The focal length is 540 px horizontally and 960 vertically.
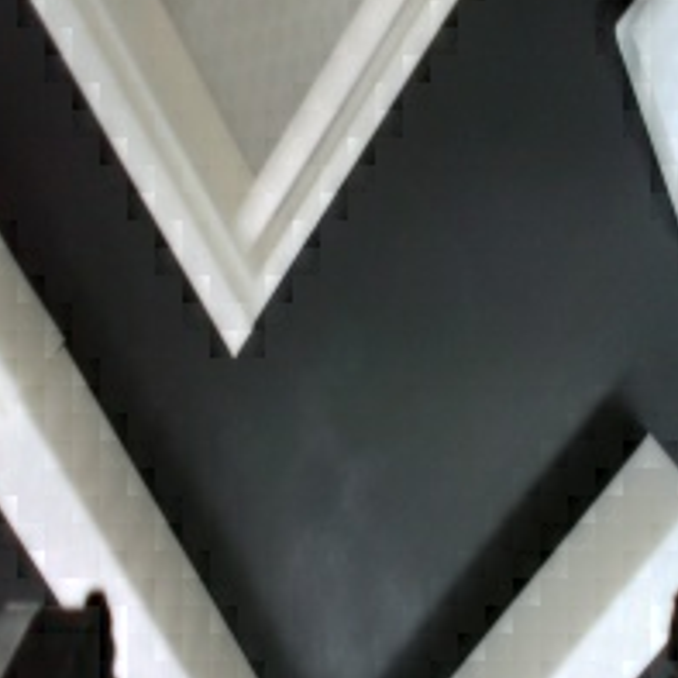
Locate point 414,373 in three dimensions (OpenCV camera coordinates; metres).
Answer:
(0.027, 0.007, 0.195)

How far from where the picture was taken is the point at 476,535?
0.21m

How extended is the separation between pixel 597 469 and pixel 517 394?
0.118ft

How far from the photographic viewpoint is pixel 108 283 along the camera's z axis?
0.19m

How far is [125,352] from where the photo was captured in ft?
0.64

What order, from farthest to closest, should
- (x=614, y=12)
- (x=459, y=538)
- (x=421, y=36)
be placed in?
(x=459, y=538) > (x=614, y=12) > (x=421, y=36)

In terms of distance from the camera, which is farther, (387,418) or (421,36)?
(387,418)

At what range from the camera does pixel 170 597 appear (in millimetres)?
190

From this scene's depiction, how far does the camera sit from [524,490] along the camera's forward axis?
20.3 centimetres

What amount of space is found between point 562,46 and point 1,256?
188 millimetres

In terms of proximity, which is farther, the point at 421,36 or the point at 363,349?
the point at 363,349

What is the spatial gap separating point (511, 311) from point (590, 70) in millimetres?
51

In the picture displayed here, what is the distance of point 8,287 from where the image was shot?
17.9 centimetres

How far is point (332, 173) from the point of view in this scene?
4.99 inches

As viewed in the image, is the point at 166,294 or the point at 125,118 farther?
the point at 166,294

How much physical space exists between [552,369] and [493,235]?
0.119 feet

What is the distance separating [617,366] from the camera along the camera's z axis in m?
0.20

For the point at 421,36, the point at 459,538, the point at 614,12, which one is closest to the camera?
the point at 421,36

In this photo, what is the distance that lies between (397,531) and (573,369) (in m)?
0.07

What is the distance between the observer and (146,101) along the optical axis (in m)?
0.12

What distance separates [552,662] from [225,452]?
4.81 inches

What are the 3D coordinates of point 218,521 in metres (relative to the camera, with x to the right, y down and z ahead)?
(-0.045, 0.039, 0.205)

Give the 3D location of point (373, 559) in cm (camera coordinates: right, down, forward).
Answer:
(1.3, 4.8, 20.7)
